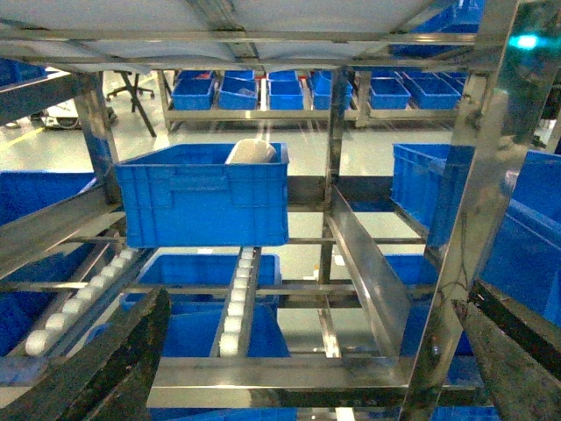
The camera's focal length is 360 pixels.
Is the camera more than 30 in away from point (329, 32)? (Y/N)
N
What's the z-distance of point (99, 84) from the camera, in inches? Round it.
35 in
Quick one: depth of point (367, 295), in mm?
583 mm
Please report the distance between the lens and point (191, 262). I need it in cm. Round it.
122 cm
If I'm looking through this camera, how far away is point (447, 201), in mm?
278 mm
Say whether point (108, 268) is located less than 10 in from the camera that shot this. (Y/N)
N
